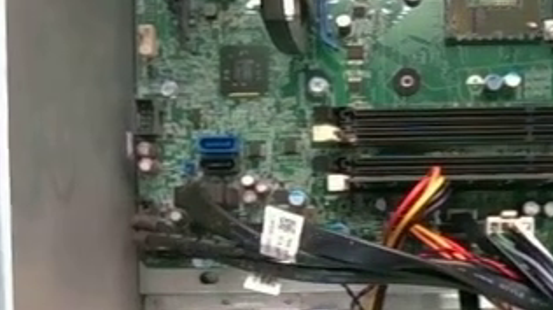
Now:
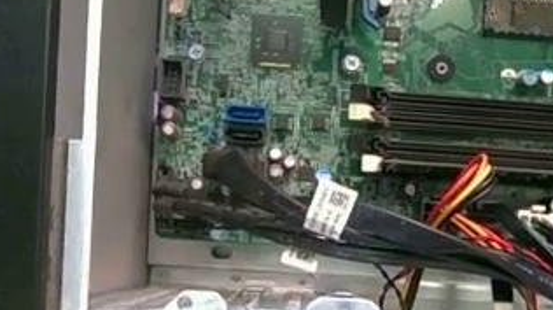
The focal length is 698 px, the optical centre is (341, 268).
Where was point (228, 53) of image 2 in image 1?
[199, 87]
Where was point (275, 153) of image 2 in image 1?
[247, 180]
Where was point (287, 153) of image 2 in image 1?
[261, 178]
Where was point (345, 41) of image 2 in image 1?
[310, 64]
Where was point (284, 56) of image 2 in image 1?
[252, 85]
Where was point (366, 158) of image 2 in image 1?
[332, 178]
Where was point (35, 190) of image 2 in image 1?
out of view
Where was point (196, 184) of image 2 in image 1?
[176, 216]
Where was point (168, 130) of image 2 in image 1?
[145, 166]
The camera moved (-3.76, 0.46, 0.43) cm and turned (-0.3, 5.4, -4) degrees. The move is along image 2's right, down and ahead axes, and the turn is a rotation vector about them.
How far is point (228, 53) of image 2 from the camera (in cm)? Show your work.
In image 1: (199, 87)
Lens distortion: small
With the camera's turn undone = (199, 87) rotated by (0.3, -5.4, 4) degrees = (142, 67)
Parallax in x = 142 - 228 = -86 px
Pixels from centre = 142 - 341 = -199 px
Depth = (focal length × move right - pixels from centre × move ahead) / parallax = (698 × (-3.76) - (-199) × 0.43) / (-86) = (-2624.48 - (-85.57)) / (-86) = -2538.91 / (-86) = 29.5 cm
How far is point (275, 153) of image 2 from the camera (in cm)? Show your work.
In image 1: (247, 180)
Lens distortion: small
With the camera's turn undone = (247, 180) rotated by (0.3, -5.4, 4) degrees = (186, 166)
Parallax in x = 186 - 275 = -89 px
Pixels from centre = 186 - 341 = -155 px
Depth = (focal length × move right - pixels from centre × move ahead) / parallax = (698 × (-3.76) - (-155) × 0.43) / (-89) = (-2624.48 - (-66.65)) / (-89) = -2557.83 / (-89) = 28.7 cm
